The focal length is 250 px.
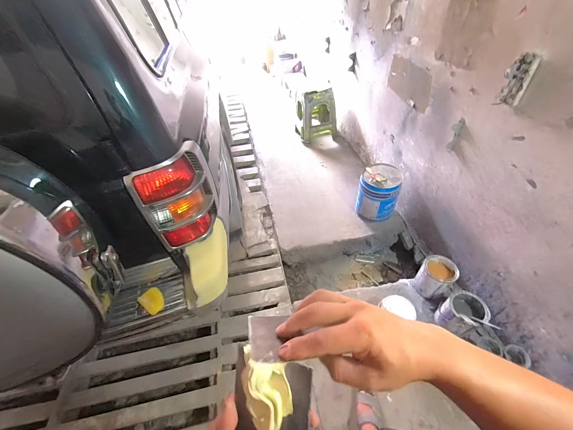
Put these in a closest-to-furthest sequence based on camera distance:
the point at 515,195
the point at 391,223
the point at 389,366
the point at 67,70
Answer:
1. the point at 389,366
2. the point at 67,70
3. the point at 515,195
4. the point at 391,223

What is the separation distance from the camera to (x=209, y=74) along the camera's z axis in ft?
4.681

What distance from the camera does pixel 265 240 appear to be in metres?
1.916

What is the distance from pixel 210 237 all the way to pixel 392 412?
1.127 metres

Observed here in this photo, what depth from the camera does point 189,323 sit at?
4.918 feet

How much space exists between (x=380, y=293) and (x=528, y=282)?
2.218 feet

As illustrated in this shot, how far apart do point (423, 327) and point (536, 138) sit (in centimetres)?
111.9

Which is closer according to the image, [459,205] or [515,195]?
[515,195]

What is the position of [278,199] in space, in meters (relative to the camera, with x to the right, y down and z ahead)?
(-0.069, -0.133, 2.174)

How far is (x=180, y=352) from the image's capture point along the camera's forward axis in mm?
1525

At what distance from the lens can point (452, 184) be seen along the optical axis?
140.0cm

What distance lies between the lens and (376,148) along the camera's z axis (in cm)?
217.8

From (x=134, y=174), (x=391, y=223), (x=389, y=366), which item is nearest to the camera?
(x=389, y=366)

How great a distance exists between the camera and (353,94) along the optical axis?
2.418 m

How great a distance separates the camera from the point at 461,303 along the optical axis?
1293 mm

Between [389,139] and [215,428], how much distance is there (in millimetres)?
2075

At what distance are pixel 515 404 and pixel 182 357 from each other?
170.7 centimetres

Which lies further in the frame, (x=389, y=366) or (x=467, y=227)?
(x=467, y=227)

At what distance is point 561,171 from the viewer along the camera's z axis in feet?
2.872

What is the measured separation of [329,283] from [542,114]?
140.6 cm

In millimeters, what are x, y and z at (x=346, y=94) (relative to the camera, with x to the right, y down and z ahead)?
(619, -1239, 2587)

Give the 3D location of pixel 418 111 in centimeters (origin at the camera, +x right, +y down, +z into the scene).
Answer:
(80.7, -63.1, 153.5)

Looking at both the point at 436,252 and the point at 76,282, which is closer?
the point at 76,282
